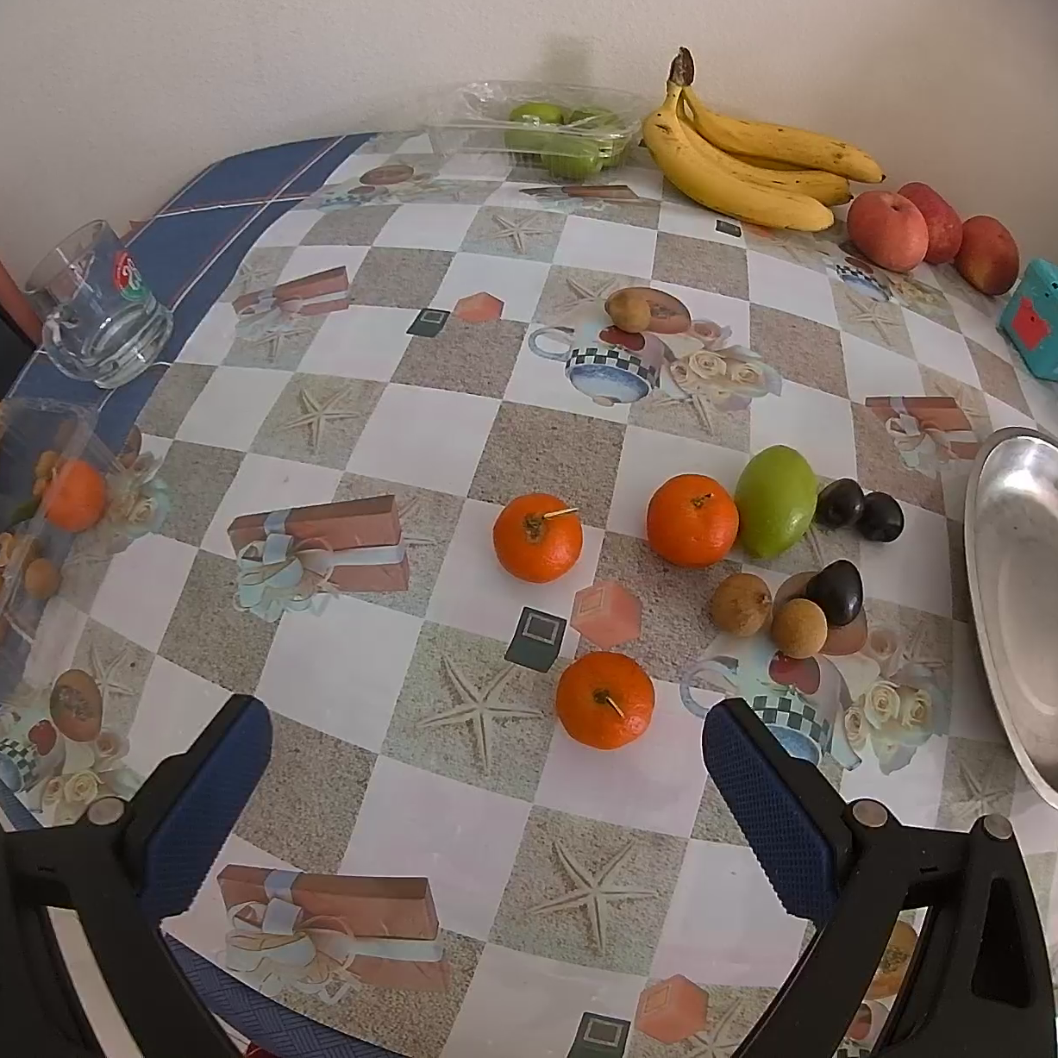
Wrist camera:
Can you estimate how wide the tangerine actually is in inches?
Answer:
1.4 in
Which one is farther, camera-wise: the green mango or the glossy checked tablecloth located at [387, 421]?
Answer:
the glossy checked tablecloth
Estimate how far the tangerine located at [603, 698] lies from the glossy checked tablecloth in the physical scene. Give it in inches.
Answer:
7.1 in
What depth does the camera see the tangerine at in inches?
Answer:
7.0 in
